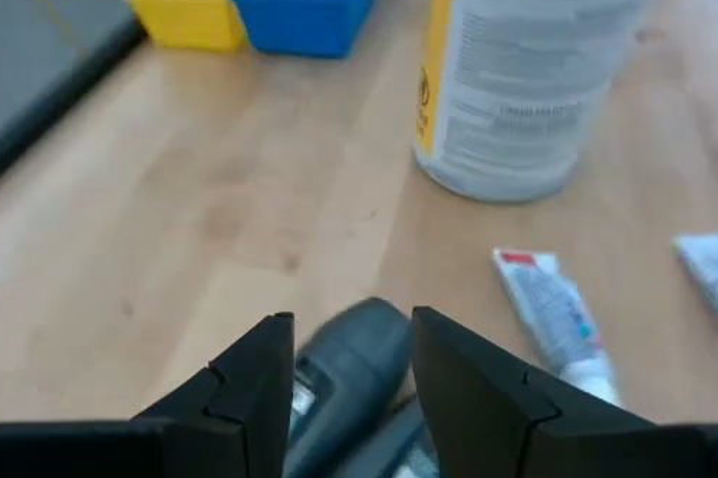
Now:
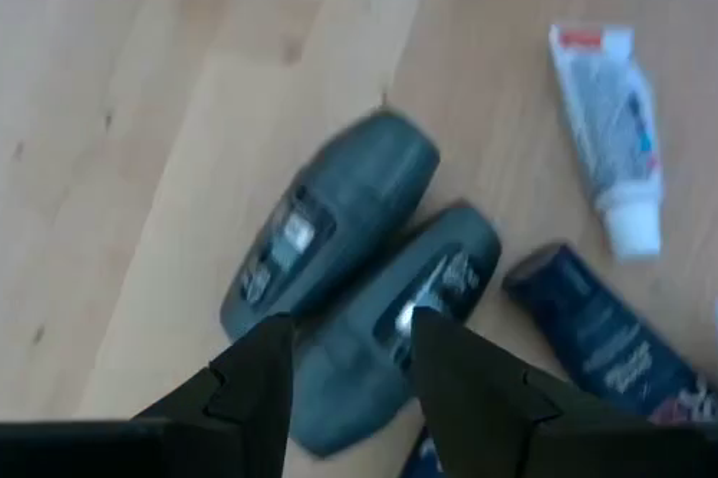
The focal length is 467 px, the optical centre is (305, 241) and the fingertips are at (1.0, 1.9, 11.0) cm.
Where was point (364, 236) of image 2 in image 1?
[359, 400]
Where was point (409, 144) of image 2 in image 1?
[394, 323]
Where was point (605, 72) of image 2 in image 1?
[541, 278]
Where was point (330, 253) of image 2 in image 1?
[331, 412]
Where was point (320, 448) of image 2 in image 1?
out of view
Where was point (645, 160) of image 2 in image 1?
[587, 344]
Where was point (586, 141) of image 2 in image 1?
[537, 330]
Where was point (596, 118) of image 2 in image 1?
[542, 312]
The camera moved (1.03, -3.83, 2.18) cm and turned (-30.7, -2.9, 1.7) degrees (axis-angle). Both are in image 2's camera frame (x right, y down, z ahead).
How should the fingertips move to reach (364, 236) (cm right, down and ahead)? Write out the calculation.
Same point in image 1: (359, 400)
Lens distortion: small
With the camera's turn undone = (359, 400) rotated by (30.7, 2.9, -1.7) degrees = (382, 141)
Disparity in y = 141 - 236 = -95 px
Pixels from centre = 141 - 241 = -100 px
Depth = (focal length · move down - pixels from centre · move ahead) / disparity = (467 · (-3.83) - (-100) · 2.18) / (-95) = (-1788.61 - (-218)) / (-95) = -1570.61 / (-95) = 16.5 cm
Right of the camera = (x - centre x) · depth / focal length = (364 - 305) · 16.5 / 467 = 2.1 cm
Down from the camera = (y - centre y) · depth / focal length = (236 - 241) · 16.5 / 467 = -0.2 cm
From the fingertips = (right, down, depth) - fingertips = (2.1, -0.2, 16.5) - (1.0, 1.9, 11.0) = (1.1, -2.1, 5.5) cm
Between the fingers? no
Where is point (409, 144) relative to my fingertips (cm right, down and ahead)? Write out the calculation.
Same point in image 1: (394, 323)
Lens distortion: small
With the camera's turn undone = (394, 323) rotated by (30.7, 2.9, -1.7) degrees = (424, 60)
Disparity in y = 60 - 144 = -84 px
Pixels from centre = 60 - 241 = -181 px
Depth = (focal length · move down - pixels from centre · move ahead) / disparity = (467 · (-3.83) - (-181) · 2.18) / (-84) = (-1788.61 - (-394.58)) / (-84) = -1394.03 / (-84) = 16.6 cm
Right of the camera = (x - centre x) · depth / focal length = (409 - 305) · 16.6 / 467 = 3.7 cm
Down from the camera = (y - centre y) · depth / focal length = (144 - 241) · 16.6 / 467 = -3.4 cm
From the fingertips = (right, down, depth) - fingertips = (3.7, -3.4, 16.6) - (1.0, 1.9, 11.0) = (2.7, -5.3, 5.6) cm
Between the fingers? no
